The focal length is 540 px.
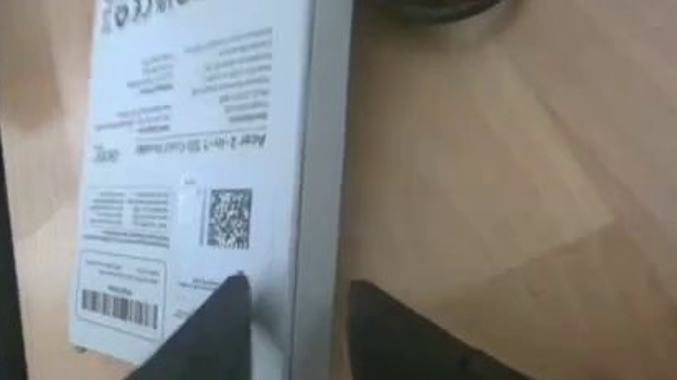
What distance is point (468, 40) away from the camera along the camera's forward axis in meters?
0.125

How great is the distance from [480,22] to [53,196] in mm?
160

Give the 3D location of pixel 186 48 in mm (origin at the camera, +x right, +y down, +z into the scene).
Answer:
(-38, -36, 133)

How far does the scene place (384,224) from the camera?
0.407 ft

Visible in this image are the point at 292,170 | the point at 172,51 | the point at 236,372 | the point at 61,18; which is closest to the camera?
the point at 236,372

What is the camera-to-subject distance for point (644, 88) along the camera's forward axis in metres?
0.106

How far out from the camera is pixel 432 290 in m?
0.115

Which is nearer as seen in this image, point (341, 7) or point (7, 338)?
point (341, 7)

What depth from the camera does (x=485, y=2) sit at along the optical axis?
12.0 centimetres

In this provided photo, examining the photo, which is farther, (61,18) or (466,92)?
(61,18)

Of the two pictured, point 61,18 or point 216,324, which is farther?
point 61,18

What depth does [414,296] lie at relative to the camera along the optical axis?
4.59 inches

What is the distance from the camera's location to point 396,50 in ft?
0.439

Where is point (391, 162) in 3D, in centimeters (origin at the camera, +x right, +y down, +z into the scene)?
(1.2, -0.6, 12.7)

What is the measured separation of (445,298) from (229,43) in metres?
0.074

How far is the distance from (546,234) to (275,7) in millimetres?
72

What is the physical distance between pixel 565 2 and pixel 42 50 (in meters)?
0.205

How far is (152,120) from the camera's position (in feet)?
0.451

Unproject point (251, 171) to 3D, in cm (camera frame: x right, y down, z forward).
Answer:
(-1.9, -0.4, 11.5)

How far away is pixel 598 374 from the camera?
0.320 ft

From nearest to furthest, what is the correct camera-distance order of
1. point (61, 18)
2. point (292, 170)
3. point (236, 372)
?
point (236, 372), point (292, 170), point (61, 18)

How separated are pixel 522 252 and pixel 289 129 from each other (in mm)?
52

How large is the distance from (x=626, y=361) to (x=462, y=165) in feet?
0.154
